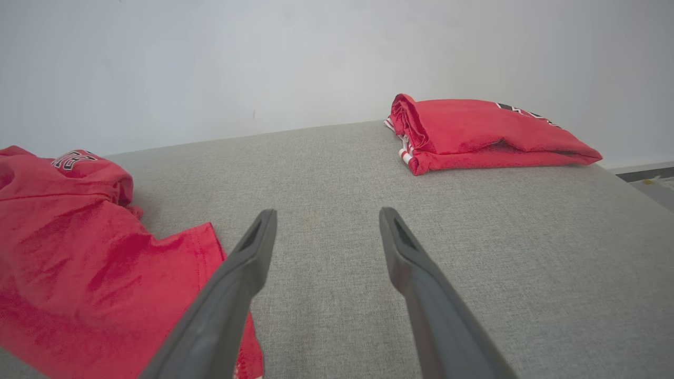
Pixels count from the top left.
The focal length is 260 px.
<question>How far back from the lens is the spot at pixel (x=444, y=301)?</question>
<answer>That's 6.7 centimeters.</answer>
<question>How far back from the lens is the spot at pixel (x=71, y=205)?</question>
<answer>Depth: 18.0 centimeters.</answer>
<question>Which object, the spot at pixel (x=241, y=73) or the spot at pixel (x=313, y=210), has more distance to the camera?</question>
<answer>The spot at pixel (x=241, y=73), it's more distant.</answer>
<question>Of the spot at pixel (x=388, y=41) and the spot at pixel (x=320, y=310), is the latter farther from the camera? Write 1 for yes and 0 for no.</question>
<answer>0</answer>
